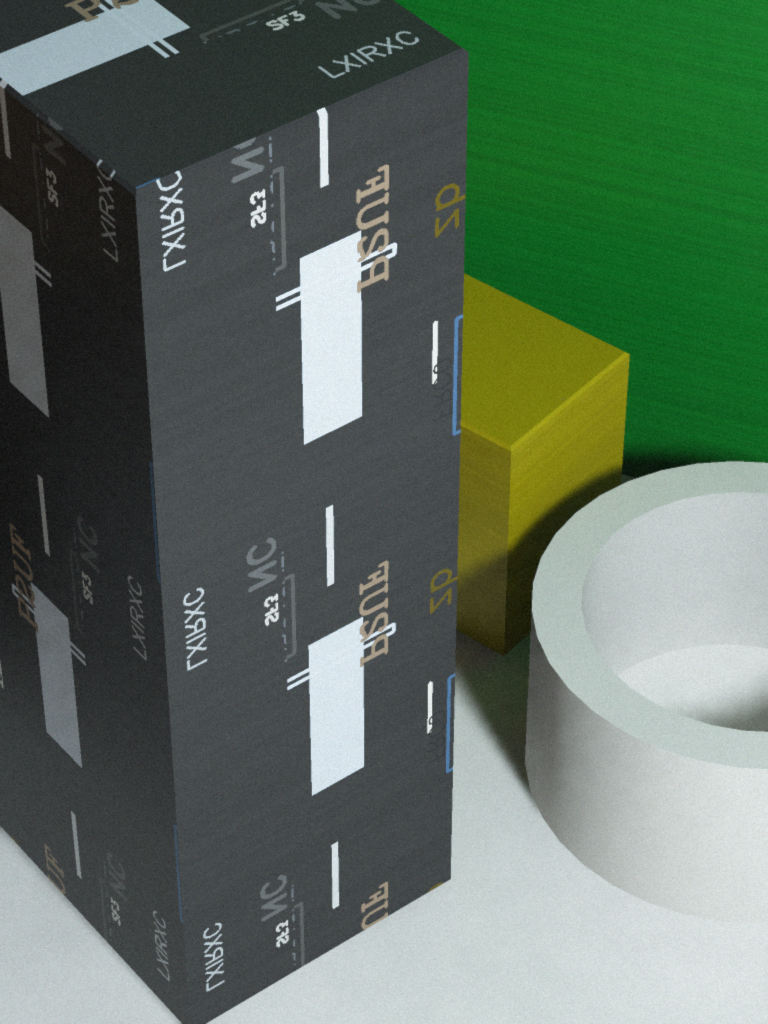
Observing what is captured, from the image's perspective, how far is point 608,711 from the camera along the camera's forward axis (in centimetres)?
64.3

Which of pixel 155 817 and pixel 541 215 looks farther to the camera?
pixel 541 215

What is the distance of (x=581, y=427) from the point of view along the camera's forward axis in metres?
0.703

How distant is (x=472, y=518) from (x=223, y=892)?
0.409ft

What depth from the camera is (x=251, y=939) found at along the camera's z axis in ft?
2.080

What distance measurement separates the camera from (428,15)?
27.83 inches

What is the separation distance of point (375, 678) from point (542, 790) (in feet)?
0.272

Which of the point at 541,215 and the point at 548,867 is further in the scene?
the point at 541,215

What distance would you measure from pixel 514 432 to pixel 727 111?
88 mm

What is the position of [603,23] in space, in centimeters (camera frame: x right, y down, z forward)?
(4.9, -11.0, 69.0)

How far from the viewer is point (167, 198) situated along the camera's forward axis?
1.645ft

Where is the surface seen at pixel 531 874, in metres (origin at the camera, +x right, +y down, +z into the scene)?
(0.032, 0.080, 0.672)

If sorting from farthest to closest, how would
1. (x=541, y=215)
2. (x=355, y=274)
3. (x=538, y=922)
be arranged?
(x=541, y=215)
(x=538, y=922)
(x=355, y=274)

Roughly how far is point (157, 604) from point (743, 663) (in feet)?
0.679

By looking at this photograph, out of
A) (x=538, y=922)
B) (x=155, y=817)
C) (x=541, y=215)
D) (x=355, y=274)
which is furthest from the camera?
(x=541, y=215)

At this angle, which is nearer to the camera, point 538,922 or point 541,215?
point 538,922

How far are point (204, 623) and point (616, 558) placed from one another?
150 mm

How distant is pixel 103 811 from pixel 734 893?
0.451 feet

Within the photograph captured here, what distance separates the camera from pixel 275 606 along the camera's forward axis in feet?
1.898

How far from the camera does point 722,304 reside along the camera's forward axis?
72.7cm

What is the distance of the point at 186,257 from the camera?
512mm

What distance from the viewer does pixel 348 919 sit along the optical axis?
2.143 ft

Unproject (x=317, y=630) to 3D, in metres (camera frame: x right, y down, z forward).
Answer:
(-0.013, 0.023, 0.591)
